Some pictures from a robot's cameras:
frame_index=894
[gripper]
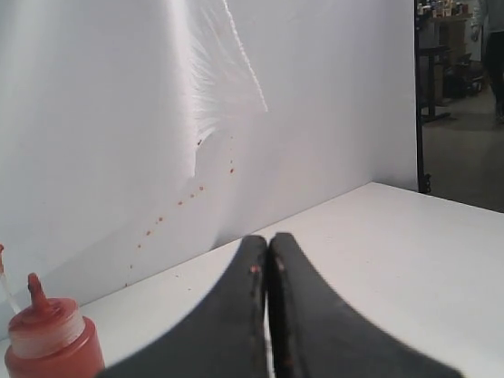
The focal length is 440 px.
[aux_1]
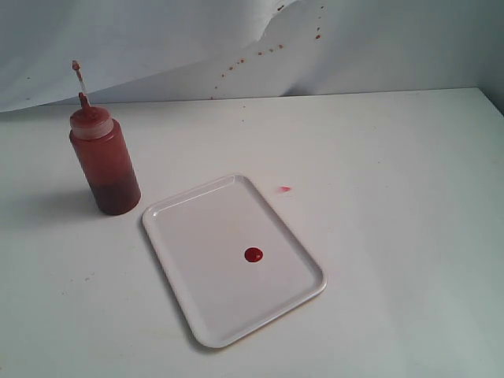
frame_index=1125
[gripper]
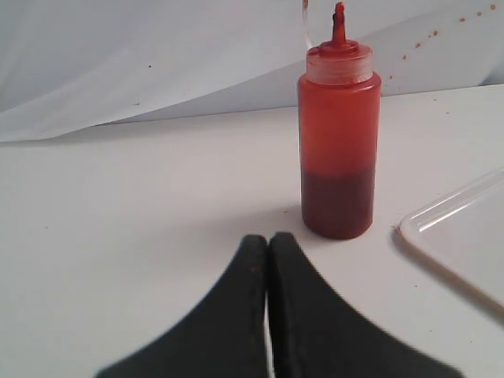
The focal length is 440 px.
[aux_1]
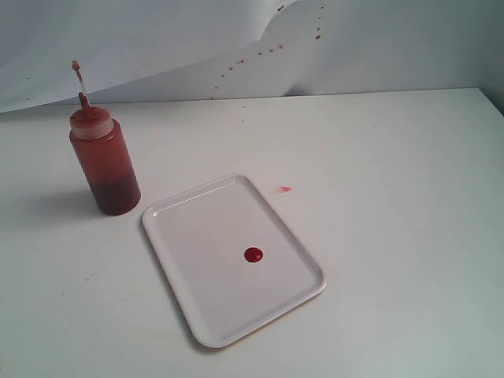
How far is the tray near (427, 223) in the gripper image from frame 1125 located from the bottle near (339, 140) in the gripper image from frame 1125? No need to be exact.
130 mm
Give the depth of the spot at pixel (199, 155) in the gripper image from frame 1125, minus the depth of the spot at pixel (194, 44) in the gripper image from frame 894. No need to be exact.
-120 mm
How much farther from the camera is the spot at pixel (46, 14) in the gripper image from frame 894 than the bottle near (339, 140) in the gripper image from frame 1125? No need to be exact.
204 mm
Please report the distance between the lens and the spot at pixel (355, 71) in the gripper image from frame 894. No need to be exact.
909 mm
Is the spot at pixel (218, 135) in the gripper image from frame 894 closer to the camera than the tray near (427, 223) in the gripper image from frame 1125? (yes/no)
no
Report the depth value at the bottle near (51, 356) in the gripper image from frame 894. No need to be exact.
347 mm
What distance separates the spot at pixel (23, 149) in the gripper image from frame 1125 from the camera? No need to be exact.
624 mm
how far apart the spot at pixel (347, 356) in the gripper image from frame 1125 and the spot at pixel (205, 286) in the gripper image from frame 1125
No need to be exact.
314 mm
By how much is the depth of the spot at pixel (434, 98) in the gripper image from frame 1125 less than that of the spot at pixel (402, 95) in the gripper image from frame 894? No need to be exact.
328 mm
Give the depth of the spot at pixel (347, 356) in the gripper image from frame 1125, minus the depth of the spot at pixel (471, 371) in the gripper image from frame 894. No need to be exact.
-401 mm
